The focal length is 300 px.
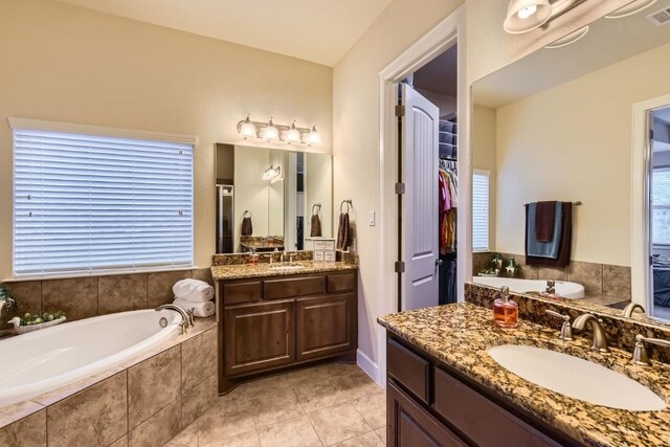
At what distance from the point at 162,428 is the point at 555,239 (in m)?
2.23

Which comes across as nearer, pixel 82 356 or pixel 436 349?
pixel 436 349

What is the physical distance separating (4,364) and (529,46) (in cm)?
320

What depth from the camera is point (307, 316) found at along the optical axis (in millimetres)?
2488

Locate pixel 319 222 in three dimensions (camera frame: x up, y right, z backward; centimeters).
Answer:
(1, -15, -310)

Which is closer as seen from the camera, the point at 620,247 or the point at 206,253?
the point at 620,247

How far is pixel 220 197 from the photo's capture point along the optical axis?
271 centimetres

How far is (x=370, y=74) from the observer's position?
2.48 m

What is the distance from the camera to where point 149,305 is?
97.3 inches

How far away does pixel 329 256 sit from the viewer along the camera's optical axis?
9.48 feet

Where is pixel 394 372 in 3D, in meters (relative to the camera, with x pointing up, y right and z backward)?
(-0.59, 0.24, -1.21)

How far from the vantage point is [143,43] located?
248 cm

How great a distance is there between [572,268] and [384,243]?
4.02ft

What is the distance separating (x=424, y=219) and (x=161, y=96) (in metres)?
2.41

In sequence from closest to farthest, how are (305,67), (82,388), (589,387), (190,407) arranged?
(589,387), (82,388), (190,407), (305,67)

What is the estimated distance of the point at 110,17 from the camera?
238 cm

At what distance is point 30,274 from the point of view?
7.14ft

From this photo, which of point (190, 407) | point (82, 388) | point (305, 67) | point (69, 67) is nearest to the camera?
point (82, 388)

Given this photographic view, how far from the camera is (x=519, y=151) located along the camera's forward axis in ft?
4.50

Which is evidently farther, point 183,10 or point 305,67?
point 305,67

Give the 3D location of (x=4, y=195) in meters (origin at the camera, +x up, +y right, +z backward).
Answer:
(0.20, -2.29, -2.11)

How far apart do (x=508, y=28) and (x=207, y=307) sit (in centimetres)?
245

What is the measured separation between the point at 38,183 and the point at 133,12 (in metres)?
1.48
